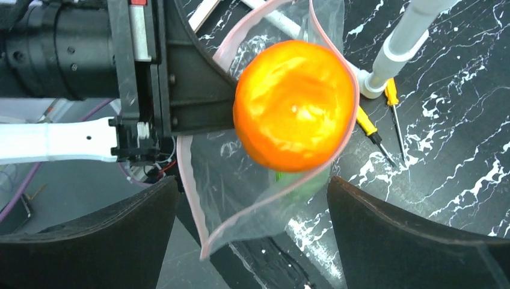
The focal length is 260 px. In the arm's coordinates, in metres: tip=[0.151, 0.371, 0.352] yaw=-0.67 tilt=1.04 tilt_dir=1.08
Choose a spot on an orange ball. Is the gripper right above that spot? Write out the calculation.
Orange ball: at (294, 103)
Going straight down, the gripper lands at: (304, 182)
Offset right in the picture: about 0.026 m (as if seen from straight overhead; perspective puts the point's pixel left of the landing spot)
Offset up in the picture: about 0.043 m
Picture right, in the arm's axes = (cos(yaw), sin(yaw)) = (cos(-0.67), sin(-0.67)) = (0.784, -0.621)
Picture up, in the arm's axes = (-sin(yaw), cos(yaw)) = (0.621, 0.784)
Move = offset right * picture right + offset up * picture up = 0.026 * (0.784, -0.621) + 0.043 * (0.621, 0.784) = (0.047, 0.018) m
New position = tip + move = (0.151, 0.371) + (0.047, 0.018) = (0.198, 0.389) m
Length of the move = sqrt(0.047^2 + 0.018^2) = 0.050 m
Lined up (within 0.02 m)? 0.050 >= 0.02, so no
